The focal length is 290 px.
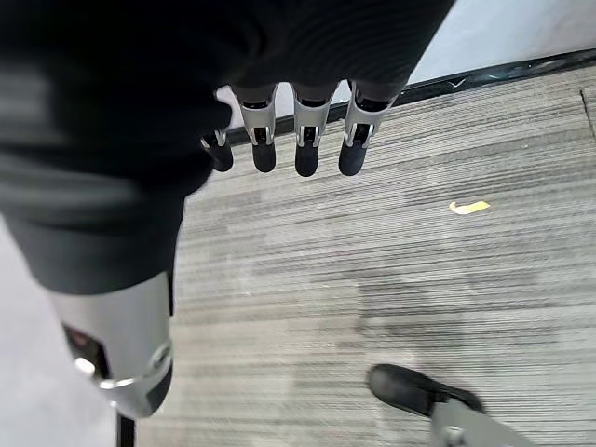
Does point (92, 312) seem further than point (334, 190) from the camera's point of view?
No

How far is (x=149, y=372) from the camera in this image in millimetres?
76

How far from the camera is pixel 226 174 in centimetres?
76.4

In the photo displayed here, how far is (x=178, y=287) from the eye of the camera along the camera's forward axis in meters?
0.737

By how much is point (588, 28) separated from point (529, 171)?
0.233 meters

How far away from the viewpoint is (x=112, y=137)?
4.7 cm

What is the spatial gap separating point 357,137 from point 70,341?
145mm

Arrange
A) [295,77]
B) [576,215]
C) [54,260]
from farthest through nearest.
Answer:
[576,215] → [295,77] → [54,260]

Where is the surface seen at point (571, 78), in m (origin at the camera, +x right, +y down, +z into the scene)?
(0.549, -0.301, 0.555)

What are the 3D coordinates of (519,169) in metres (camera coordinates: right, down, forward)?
(0.439, -0.124, 0.553)

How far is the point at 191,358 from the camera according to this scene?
0.684 m

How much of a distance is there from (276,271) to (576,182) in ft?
1.908

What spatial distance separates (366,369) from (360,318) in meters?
0.092

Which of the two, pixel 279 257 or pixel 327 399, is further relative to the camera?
pixel 279 257

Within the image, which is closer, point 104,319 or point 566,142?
point 104,319

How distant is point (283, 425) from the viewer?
58.9cm

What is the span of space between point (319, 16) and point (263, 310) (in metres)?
0.626

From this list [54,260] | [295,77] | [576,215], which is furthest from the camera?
[576,215]

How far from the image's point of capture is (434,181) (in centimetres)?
59.6

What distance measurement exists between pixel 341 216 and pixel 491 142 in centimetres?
31.9

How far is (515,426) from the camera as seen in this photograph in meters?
0.473

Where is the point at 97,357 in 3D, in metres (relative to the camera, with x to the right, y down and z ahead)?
(-0.042, 0.027, 0.067)

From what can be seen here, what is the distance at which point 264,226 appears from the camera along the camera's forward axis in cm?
69.6
